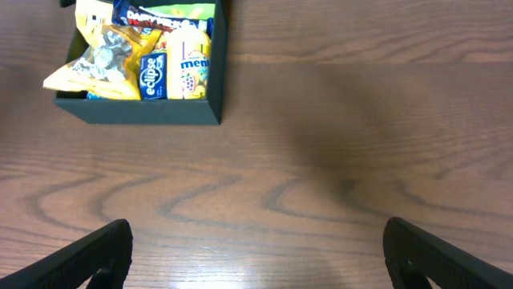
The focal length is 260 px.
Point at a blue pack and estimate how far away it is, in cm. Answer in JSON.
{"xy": [152, 77], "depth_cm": 34.4}
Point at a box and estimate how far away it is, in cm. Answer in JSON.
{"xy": [159, 111], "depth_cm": 34.1}
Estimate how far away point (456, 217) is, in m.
0.322
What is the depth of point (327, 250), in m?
0.318
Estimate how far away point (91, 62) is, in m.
0.322
